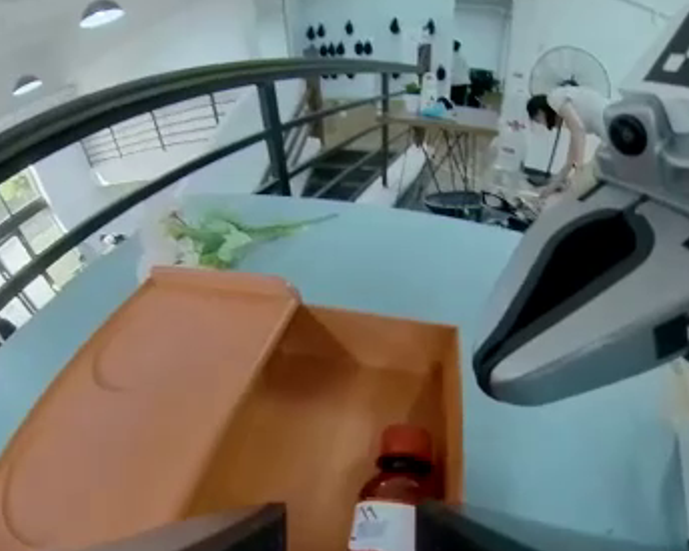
- Euclidean distance the small red-brown bottle located at column 383, row 549 to the point at column 263, row 329: 14.4 cm
- 3D dist the point at column 91, row 361 to the box located at column 305, row 387: 15.8 cm
- spatial distance the point at column 515, row 355 to the point at column 227, row 229: 35.4 cm
- range to the box located at column 305, row 387: 21.7 cm
- estimated depth of the small red-brown bottle located at column 383, row 549: 9.5 cm
